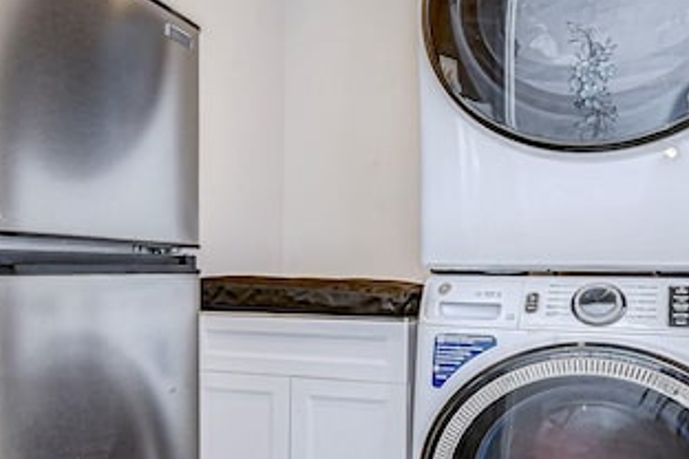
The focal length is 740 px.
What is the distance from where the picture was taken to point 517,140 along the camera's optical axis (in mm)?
1504

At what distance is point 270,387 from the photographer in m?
1.98

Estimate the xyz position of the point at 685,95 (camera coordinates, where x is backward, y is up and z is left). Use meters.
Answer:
(-1.39, 0.25, -0.65)

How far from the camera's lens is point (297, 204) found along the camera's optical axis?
286 cm

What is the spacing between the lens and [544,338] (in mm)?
1427

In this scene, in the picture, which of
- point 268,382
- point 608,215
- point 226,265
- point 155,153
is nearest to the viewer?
point 155,153

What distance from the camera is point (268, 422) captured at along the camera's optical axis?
198cm

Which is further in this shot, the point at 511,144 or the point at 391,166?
the point at 391,166

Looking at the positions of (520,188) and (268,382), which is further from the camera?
(268,382)

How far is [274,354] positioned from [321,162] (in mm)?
1043

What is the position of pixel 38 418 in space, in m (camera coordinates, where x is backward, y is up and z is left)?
(-0.93, -0.24, 0.38)

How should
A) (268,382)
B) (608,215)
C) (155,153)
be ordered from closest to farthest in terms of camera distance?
(155,153) → (608,215) → (268,382)

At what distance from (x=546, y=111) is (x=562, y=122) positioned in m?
0.04

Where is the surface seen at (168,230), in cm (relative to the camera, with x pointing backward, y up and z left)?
(-121, 0, 28)

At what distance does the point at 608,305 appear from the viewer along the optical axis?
1411mm

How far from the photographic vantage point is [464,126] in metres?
1.56

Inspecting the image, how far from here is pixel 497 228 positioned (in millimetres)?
1534

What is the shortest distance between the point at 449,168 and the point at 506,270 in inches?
9.8

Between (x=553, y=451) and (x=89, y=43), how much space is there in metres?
1.10

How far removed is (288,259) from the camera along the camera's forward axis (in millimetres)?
2855

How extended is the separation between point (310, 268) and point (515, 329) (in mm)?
1447

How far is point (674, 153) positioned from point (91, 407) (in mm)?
1114

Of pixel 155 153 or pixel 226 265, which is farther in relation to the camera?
pixel 226 265
